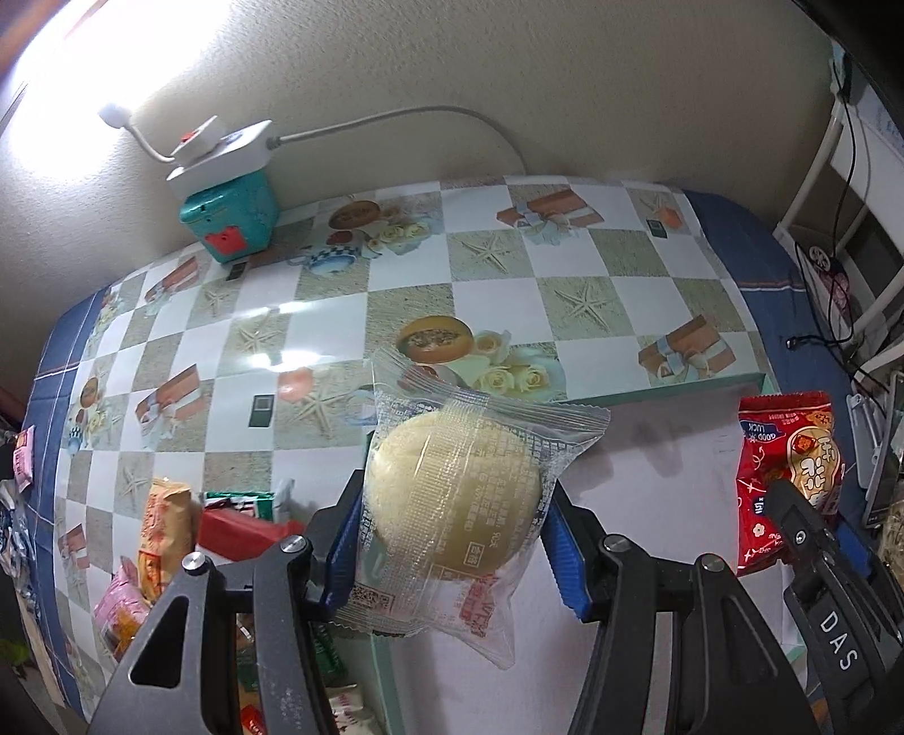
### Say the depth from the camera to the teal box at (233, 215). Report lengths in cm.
24.5 centimeters

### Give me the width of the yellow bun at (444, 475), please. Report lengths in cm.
4.9 centimeters

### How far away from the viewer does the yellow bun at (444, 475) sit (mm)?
91 millimeters

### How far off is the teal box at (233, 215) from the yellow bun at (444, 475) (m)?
0.310 meters

